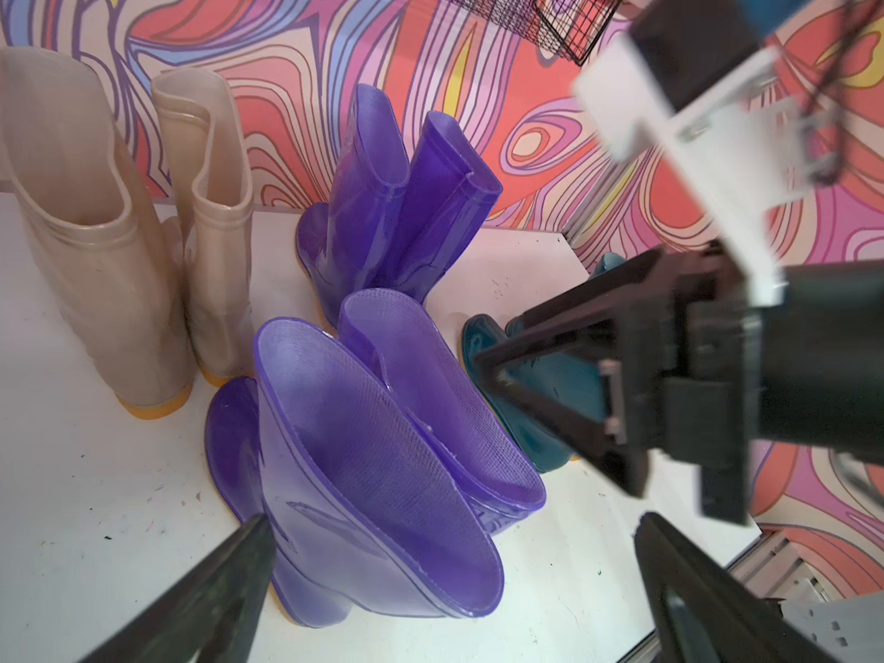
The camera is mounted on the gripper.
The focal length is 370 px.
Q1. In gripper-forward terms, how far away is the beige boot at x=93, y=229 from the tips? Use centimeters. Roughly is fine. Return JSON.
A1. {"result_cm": 13}

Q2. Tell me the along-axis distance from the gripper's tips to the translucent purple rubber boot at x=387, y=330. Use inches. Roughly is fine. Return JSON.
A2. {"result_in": 6}

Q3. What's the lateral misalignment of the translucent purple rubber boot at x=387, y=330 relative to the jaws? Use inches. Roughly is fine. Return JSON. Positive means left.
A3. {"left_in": 2}

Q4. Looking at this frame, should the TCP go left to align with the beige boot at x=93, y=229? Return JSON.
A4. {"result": true}

